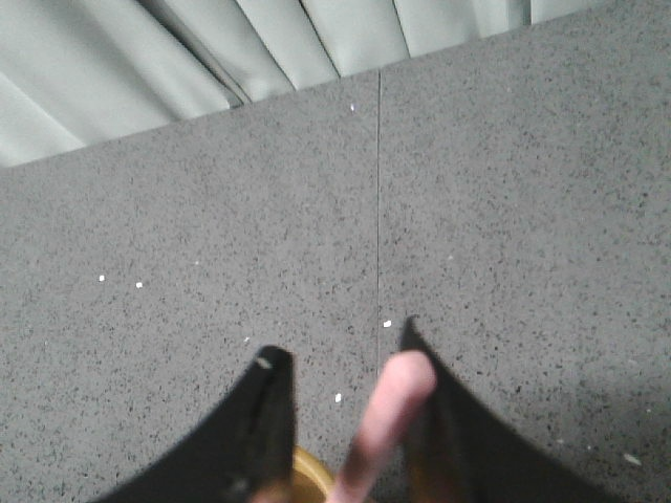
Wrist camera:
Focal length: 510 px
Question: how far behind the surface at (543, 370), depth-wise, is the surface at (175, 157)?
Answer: 9.7 inches

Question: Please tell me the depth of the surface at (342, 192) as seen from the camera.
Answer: 16.3 inches

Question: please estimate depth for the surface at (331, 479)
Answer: 6.2 inches

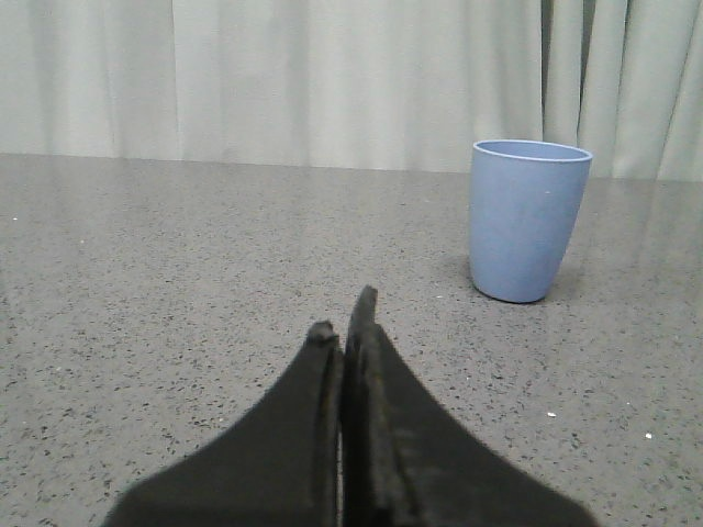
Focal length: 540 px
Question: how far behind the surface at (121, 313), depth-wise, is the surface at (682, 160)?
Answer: 18.1 inches

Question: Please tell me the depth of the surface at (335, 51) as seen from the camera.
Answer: 28.8 inches

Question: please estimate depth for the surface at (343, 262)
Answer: 17.4 inches

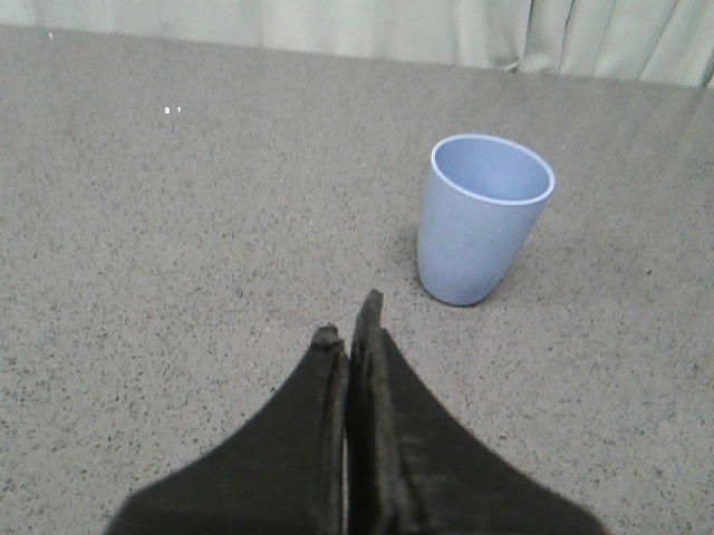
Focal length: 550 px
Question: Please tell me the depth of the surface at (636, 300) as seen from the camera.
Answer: 16.6 inches

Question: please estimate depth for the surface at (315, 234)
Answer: 17.3 inches

